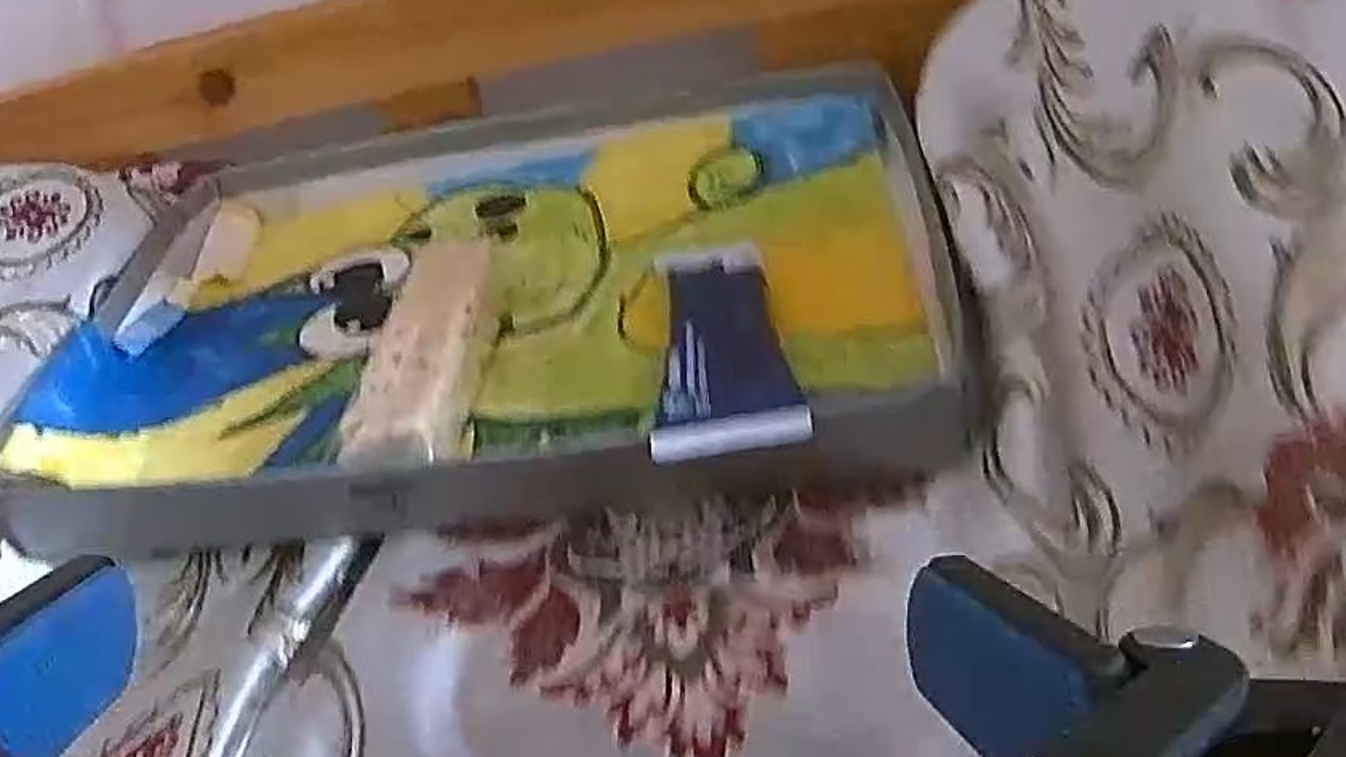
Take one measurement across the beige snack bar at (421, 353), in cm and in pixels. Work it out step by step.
Actual size ≈ 4.3 cm
Edge pixels: (373, 342), (483, 367)
Size in pixels = √((483 − 373)² + (367 − 342)²) = 113 px
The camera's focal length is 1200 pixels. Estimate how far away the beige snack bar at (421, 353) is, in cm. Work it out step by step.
Depth = focal length × actual size ÷ size in pixels = 1200 × 4.3 ÷ 113 = 45.7 cm
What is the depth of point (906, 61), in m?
0.552
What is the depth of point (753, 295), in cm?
42.9
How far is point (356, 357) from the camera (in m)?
0.504
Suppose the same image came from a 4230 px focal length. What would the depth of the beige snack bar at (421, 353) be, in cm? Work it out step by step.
Depth = focal length × actual size ÷ size in pixels = 4230 × 4.3 ÷ 113 = 161.0 cm
